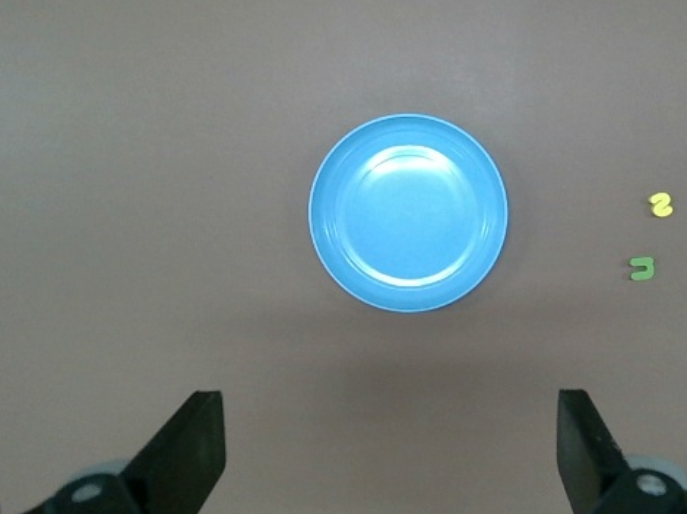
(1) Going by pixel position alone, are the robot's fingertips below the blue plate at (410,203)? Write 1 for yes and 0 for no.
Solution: 1
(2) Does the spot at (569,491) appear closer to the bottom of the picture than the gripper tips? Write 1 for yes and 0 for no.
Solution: 1
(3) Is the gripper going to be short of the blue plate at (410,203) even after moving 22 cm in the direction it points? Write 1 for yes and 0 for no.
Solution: 1
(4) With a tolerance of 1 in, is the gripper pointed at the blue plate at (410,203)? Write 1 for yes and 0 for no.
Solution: 1
